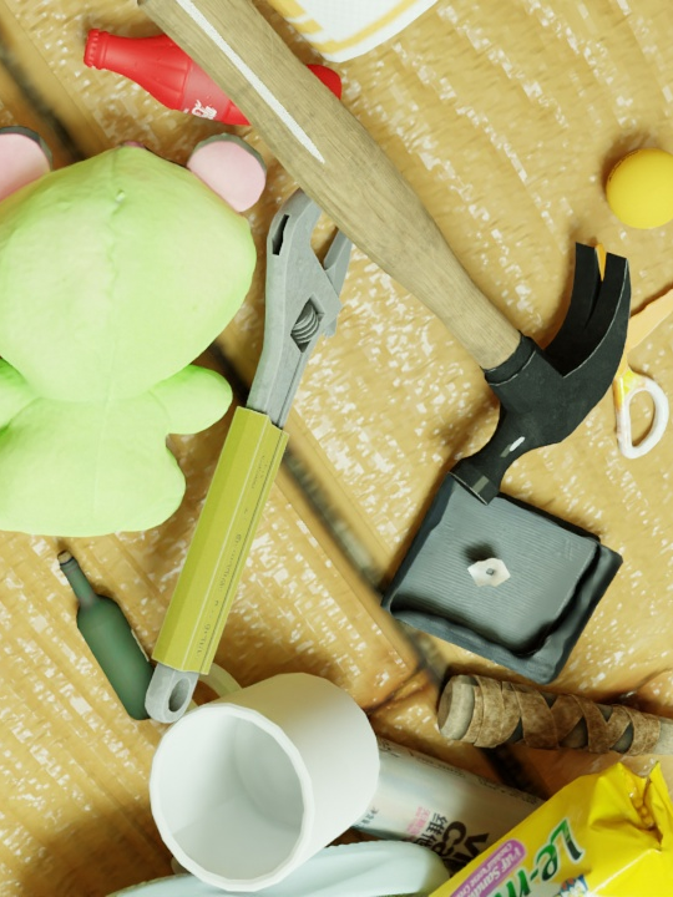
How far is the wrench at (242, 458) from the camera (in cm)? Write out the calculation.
Opposite edges: (313, 201), (168, 725)
Real size parallel to the image plane ≈ 26.5 cm
Size in pixels = √((313 - 168)² + (725 - 201)²) = 544 px
Focal length ≈ 1140 px
Depth = focal length × real size / size in pixels = 1140 × 26.5 / 544 = 55.5 cm
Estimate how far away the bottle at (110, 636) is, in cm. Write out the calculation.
Opposite edges: (59, 554), (148, 716)
Real size parallel to the image plane ≈ 9.9 cm
Size in pixels = √((148 - 59)² + (716 - 554)²) = 185 px
Depth = focal length × real size / size in pixels = 1140 × 9.9 / 185 = 61.0 cm
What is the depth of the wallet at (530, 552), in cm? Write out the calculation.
Opposite edges: (413, 539), (589, 619)
Real size parallel to the image plane ≈ 10.8 cm
Size in pixels = √((589 - 413)² + (619 - 539)²) = 193 px
Depth = focal length × real size / size in pixels = 1140 × 10.8 / 193 = 63.8 cm
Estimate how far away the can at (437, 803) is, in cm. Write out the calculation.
Opposite edges: (378, 740), (541, 803)
Real size parallel to the image plane ≈ 10.2 cm
Size in pixels = √((541 - 378)² + (803 - 740)²) = 175 px
Depth = focal length × real size / size in pixels = 1140 × 10.2 / 175 = 66.4 cm
